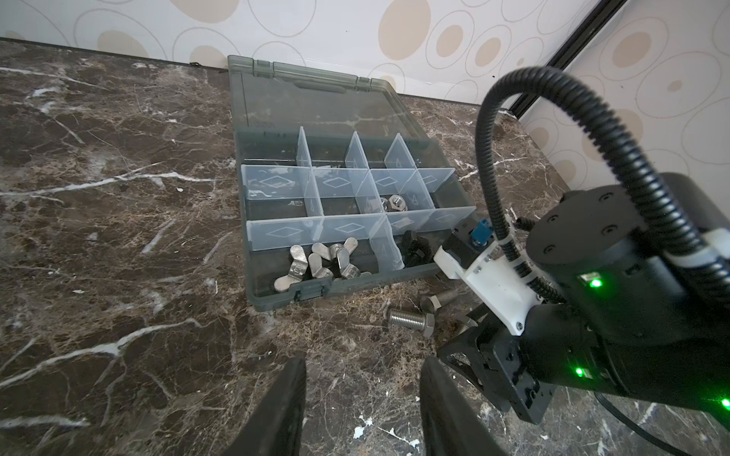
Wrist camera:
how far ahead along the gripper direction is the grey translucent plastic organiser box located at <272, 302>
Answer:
10.3 cm
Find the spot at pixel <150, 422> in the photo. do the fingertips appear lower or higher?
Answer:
higher
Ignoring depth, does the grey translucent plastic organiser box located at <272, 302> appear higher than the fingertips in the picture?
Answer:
yes
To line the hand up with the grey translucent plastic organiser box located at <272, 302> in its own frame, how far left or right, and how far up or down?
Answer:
7.5 cm to the left, 6.2 cm down
